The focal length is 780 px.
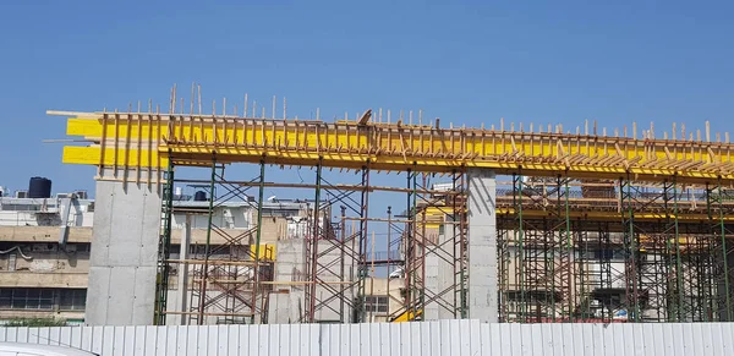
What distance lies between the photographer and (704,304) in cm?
3434

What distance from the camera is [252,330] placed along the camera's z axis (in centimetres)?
1409

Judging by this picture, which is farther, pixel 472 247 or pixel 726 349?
pixel 472 247

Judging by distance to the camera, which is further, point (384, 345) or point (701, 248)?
point (701, 248)

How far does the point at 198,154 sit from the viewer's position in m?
24.5

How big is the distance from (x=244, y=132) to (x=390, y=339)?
12.1 m

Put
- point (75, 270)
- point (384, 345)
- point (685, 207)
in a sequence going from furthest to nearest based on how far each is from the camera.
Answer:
point (75, 270), point (685, 207), point (384, 345)

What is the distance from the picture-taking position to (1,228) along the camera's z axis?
52.8 meters

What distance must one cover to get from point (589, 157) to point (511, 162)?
2647 millimetres

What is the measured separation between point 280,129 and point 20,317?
117 ft

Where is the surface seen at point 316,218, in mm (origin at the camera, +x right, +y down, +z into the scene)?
(-1589, 1264, 24266)

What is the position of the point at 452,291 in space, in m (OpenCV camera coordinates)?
(3.83, 5.12, 34.88)

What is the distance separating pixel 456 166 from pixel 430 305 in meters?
13.1

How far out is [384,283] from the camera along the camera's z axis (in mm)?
46688

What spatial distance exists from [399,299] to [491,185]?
71.6 ft

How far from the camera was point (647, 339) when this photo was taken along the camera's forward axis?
15508mm

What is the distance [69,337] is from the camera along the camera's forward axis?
1341 cm

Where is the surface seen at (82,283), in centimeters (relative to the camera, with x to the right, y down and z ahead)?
(-1938, 717, 5281)

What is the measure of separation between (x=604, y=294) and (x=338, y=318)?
1860 centimetres

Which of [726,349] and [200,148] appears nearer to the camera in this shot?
[726,349]

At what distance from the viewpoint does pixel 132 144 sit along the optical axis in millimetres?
24156

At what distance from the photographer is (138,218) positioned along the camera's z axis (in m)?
23.2

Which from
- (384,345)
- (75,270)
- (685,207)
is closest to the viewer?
(384,345)
